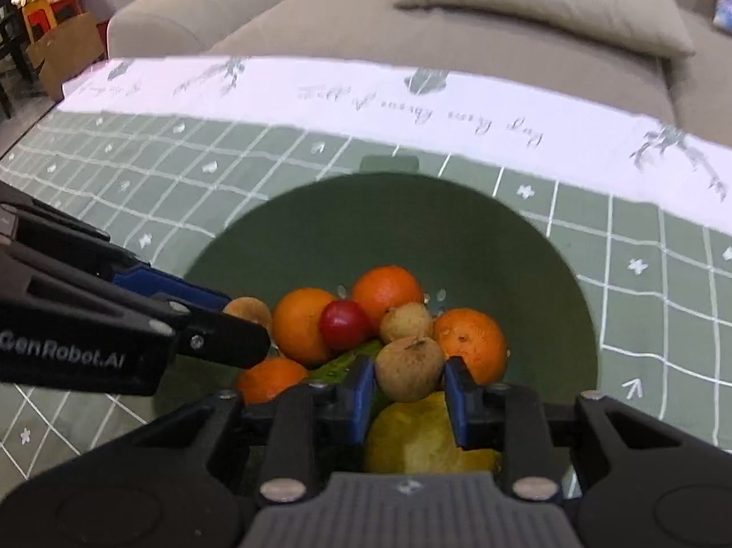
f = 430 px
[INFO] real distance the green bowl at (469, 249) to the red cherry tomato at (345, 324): 8.0 cm
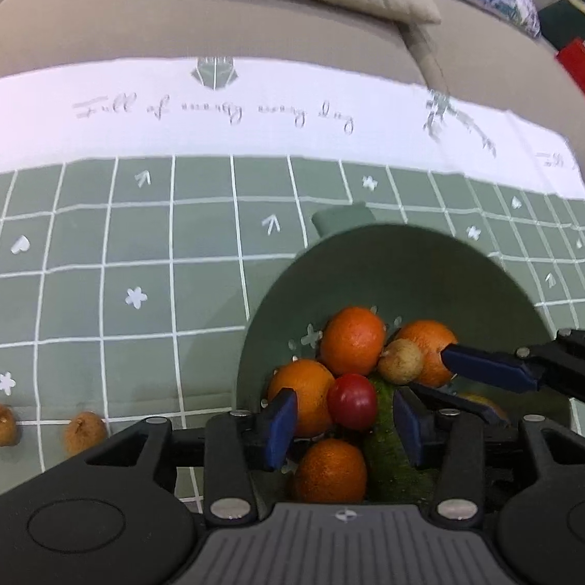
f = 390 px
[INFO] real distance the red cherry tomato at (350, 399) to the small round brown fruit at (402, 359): 4.0 cm
